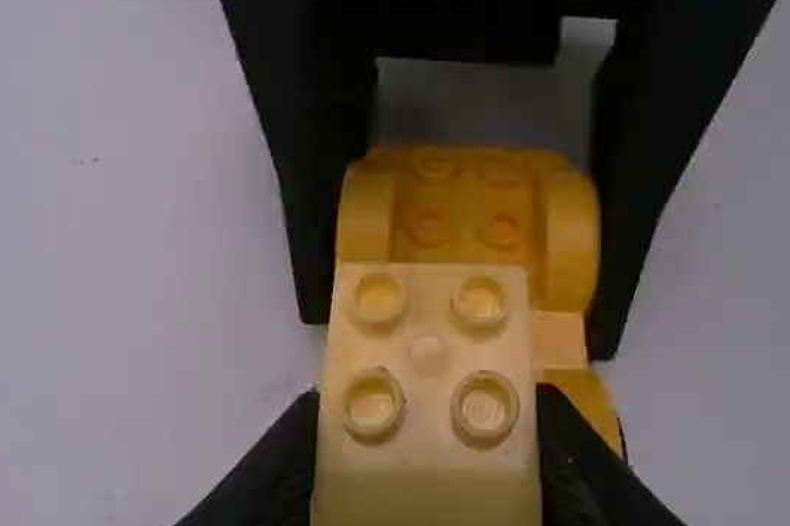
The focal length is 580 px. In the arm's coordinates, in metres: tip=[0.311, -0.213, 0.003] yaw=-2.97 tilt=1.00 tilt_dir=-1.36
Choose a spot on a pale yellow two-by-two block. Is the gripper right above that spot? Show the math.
Pale yellow two-by-two block: at (429, 345)
Spot straight below the gripper: (429, 419)
Error right in the picture ≈ 0.000 m
Error up in the picture ≈ 0.008 m
Picture right, in the arm's axes = (cos(yaw), sin(yaw)) = (cos(-2.97), sin(-2.97)) = (-0.985, -0.171)
Picture up, in the arm's axes = (-sin(yaw), cos(yaw)) = (0.171, -0.985)
Move = error right · picture right + error up · picture up = 0.000 · (-0.985, -0.171) + 0.008 · (0.171, -0.985) = (0.001, -0.008) m
New position = tip + move = (0.311, -0.213) + (0.001, -0.008) = (0.312, -0.221) m
Length of the move = √(0.001² + (-0.008)²) = 0.008 m
Lined up (within 0.02 m)? 0.008 < 0.02, so yes
